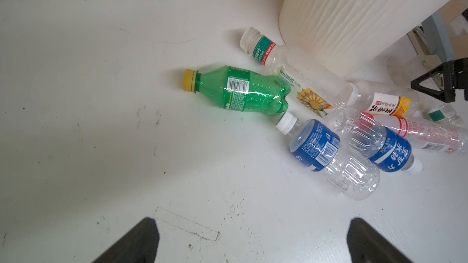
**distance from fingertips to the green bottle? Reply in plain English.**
Straight-line range from the fingertips to the green bottle: 20.4 centimeters.

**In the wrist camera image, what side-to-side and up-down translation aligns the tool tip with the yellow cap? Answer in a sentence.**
You point straight at the yellow cap after moving 8.9 centimeters left and 0.7 centimeters up.

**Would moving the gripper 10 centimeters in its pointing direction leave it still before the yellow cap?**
yes

